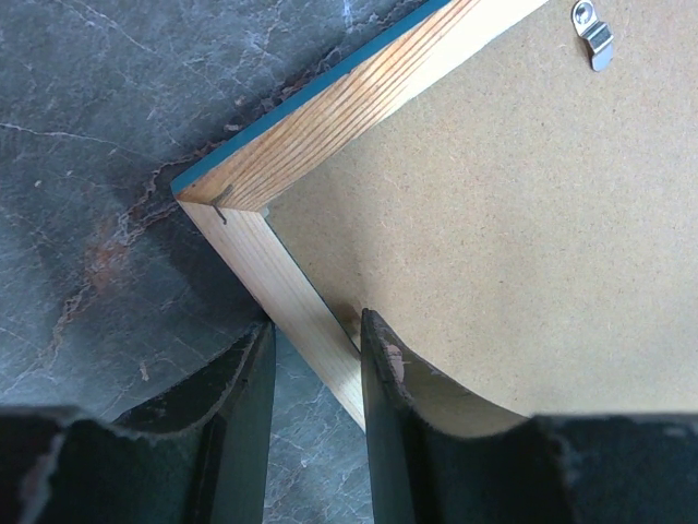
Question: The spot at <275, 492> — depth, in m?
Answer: 0.177 m

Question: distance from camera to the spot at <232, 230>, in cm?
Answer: 12.6 cm

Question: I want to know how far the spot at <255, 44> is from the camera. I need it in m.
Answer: 0.124 m

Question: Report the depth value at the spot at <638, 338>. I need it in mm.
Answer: 207 mm

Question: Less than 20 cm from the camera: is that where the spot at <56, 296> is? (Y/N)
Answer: Y

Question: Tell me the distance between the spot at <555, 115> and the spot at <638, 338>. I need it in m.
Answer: 0.112 m

